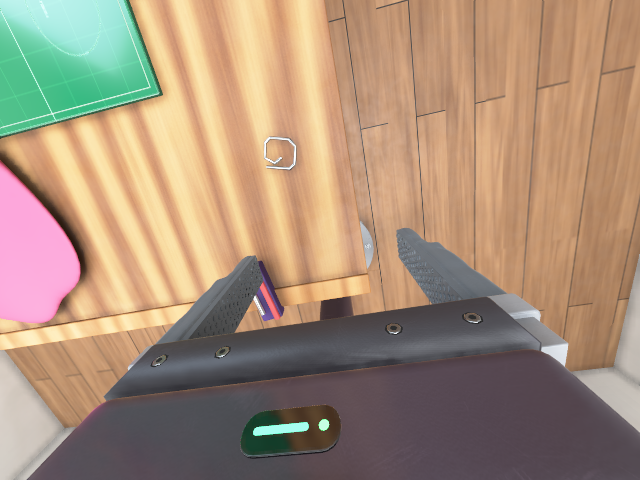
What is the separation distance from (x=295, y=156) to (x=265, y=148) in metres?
0.036

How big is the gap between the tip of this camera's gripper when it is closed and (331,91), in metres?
0.191

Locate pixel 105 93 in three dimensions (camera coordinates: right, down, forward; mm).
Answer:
(-239, -163, 260)

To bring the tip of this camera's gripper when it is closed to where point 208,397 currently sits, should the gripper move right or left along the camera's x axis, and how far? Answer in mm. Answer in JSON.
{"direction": "left", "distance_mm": 31}

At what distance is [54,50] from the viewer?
24.9 centimetres

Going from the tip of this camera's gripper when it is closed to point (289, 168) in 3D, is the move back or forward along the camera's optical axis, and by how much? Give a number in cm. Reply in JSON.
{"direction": "forward", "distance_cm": 9.6}

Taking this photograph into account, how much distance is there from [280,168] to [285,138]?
0.112 feet

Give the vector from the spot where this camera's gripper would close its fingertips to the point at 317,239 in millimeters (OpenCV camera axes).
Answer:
(-9, -14, 127)

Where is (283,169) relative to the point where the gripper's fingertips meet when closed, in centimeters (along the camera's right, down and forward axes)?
(-4.9, -9.8, 9.7)

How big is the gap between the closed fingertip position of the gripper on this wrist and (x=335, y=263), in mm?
139

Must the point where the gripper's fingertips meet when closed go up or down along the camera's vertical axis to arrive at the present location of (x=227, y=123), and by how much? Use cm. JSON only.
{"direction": "up", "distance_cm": 14.9}

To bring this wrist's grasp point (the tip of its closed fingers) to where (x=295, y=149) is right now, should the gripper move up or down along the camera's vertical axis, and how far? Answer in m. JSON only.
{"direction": "up", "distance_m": 0.119}

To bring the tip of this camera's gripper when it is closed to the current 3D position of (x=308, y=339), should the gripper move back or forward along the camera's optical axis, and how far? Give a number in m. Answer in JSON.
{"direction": "back", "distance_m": 0.118}

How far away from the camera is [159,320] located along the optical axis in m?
0.358

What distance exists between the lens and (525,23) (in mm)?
811

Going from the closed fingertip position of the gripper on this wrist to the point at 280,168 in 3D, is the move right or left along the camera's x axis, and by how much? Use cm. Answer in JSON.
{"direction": "left", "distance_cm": 5.3}

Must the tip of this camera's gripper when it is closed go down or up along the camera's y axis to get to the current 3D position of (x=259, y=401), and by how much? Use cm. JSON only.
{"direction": "down", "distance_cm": 2.2}

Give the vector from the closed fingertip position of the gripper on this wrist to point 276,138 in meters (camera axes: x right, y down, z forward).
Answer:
(-0.056, -0.131, 0.086)

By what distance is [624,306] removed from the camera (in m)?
1.137
